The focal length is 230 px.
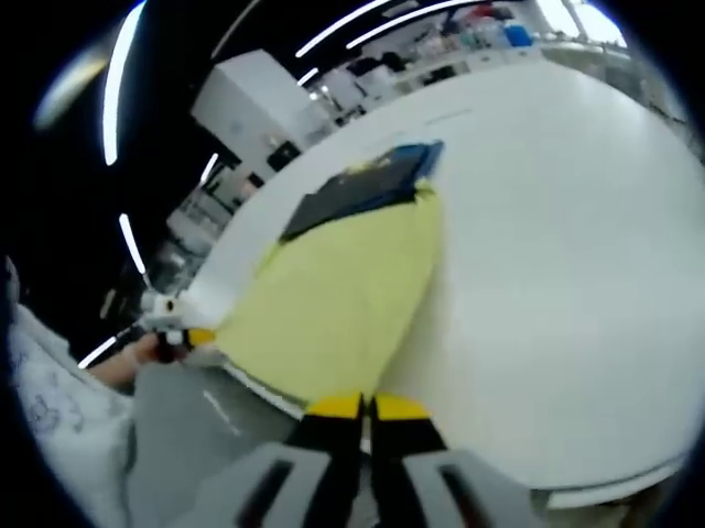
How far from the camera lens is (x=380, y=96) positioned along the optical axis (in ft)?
5.767

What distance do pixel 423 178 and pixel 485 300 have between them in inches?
7.49

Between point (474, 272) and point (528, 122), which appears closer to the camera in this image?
point (474, 272)

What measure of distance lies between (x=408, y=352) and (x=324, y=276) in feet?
0.419

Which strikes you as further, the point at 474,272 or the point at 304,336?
the point at 304,336

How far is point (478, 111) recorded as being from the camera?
0.323m

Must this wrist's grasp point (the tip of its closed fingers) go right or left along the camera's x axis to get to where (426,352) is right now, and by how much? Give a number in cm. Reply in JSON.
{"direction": "right", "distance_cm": 3.4}

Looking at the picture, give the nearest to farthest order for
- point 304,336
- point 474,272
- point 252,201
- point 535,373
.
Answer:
1. point 535,373
2. point 474,272
3. point 304,336
4. point 252,201

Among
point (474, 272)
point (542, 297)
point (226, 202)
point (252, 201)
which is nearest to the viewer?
point (542, 297)

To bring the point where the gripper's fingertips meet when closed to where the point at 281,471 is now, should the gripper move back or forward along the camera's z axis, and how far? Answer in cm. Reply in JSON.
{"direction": "back", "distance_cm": 7.9}

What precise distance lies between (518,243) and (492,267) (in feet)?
0.105

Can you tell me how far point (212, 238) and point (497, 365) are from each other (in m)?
6.614

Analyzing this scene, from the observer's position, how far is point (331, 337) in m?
0.185

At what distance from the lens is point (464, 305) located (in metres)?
0.158

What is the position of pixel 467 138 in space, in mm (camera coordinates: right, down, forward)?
(166, -234, 286)

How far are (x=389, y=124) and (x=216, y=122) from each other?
3.159 m

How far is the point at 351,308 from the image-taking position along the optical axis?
190 mm

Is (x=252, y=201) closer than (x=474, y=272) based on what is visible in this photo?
No

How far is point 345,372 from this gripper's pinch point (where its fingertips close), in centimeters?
3.4

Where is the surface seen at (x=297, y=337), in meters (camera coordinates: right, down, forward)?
(-0.063, 0.051, 0.213)

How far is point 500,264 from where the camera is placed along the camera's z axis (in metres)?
0.156

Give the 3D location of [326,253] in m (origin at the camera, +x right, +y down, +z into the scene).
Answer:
(-0.045, -0.038, 0.279)

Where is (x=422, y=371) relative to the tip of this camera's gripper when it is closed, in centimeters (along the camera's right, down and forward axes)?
(3.0, 0.5, 2.3)

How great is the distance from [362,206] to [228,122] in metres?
3.270

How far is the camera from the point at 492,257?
163 mm

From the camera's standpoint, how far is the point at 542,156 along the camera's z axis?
176mm

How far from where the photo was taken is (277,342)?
230 mm
